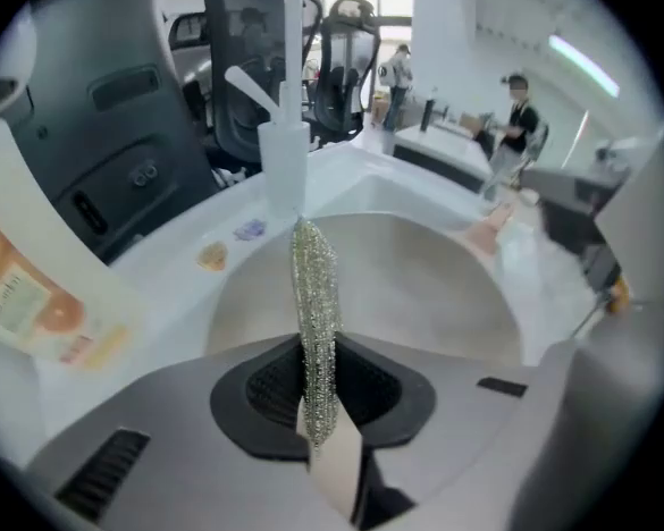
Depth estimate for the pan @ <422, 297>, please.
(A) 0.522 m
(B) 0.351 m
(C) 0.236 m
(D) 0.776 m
(C) 0.236 m
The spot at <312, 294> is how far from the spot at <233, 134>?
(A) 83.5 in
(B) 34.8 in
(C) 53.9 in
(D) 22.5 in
(D) 22.5 in
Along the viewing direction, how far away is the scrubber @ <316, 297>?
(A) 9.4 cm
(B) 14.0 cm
(A) 9.4 cm
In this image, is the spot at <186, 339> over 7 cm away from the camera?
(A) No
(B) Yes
(B) Yes
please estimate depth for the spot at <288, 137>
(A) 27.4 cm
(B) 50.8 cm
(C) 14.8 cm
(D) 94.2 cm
(C) 14.8 cm
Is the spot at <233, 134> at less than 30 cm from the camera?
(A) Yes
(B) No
(B) No
